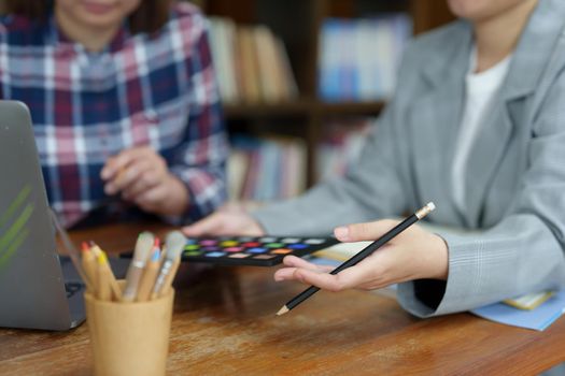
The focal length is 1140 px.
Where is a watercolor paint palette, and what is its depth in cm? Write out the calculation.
Pixel: (251, 249)
Edge pixels: (182, 254), (337, 242)
Apparent span = sqrt((337 - 182)^2 + (254 - 242)^2) = 155 px
True span ≈ 16.2 cm
Distance from the camera = focal length * true span / apparent span = 1140 * 16.2 / 155 = 119.1 cm
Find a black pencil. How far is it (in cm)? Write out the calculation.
Pixel: (361, 255)
Edge pixels: (277, 315), (433, 204)
Apparent span = sqrt((433 - 277)^2 + (315 - 204)^2) = 191 px
True span ≈ 17.8 cm
Distance from the camera = focal length * true span / apparent span = 1140 * 17.8 / 191 = 106.2 cm
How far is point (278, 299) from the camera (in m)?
1.190
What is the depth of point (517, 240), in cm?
119.0
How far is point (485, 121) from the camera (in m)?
1.433
